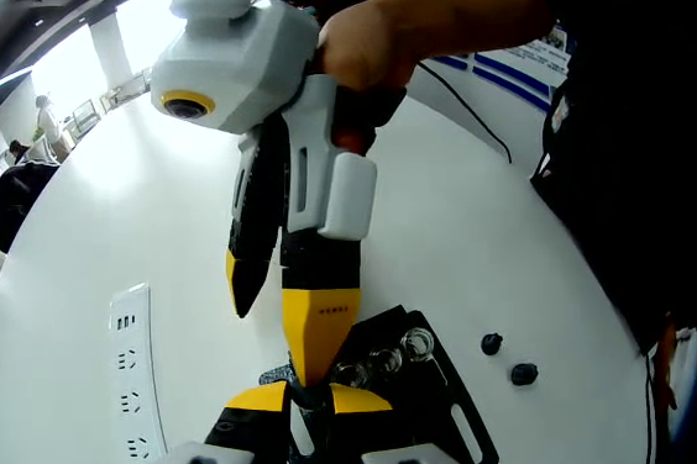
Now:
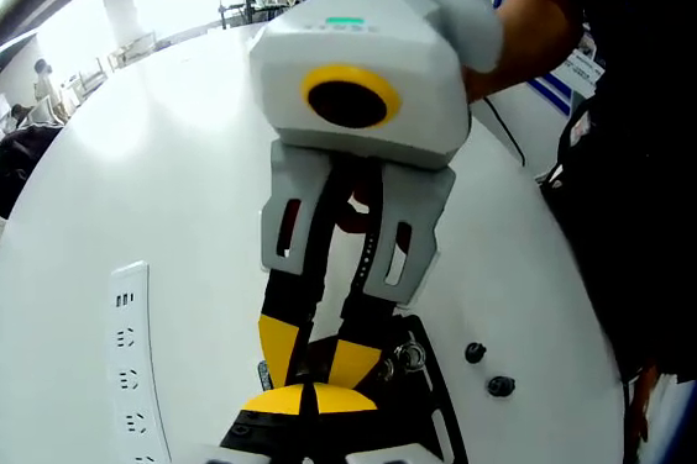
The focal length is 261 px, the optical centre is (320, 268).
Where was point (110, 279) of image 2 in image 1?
[111, 303]
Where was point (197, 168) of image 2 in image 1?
[192, 195]
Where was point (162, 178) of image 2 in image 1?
[159, 207]
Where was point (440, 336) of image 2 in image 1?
[449, 330]
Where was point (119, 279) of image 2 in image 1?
[120, 302]
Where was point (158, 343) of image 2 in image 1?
[160, 363]
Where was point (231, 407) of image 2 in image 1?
hidden
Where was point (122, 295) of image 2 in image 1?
[124, 318]
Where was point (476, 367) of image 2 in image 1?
[494, 358]
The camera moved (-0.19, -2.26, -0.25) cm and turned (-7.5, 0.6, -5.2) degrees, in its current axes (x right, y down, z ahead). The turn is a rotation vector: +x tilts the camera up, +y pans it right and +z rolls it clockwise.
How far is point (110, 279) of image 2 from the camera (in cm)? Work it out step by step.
In image 1: (111, 303)
Lens distortion: too large to triangulate
Depth ≈ 22.7 cm
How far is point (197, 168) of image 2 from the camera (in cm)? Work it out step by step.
In image 1: (192, 195)
Lens distortion: too large to triangulate
Depth ≈ 30.5 cm
